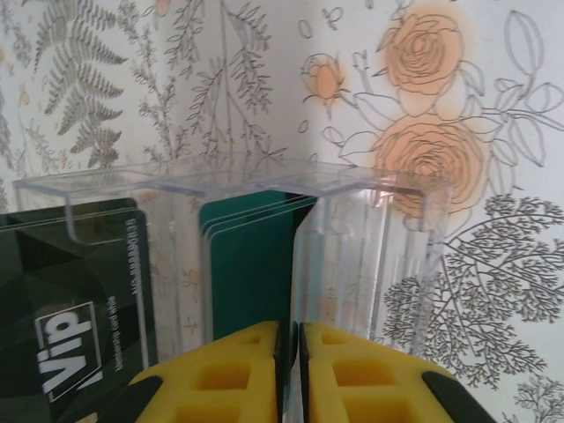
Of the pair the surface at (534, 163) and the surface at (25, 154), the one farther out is the surface at (25, 154).
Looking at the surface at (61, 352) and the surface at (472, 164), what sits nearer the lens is the surface at (61, 352).
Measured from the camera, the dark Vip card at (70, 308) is 101 mm away.
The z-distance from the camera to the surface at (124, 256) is 113 mm.
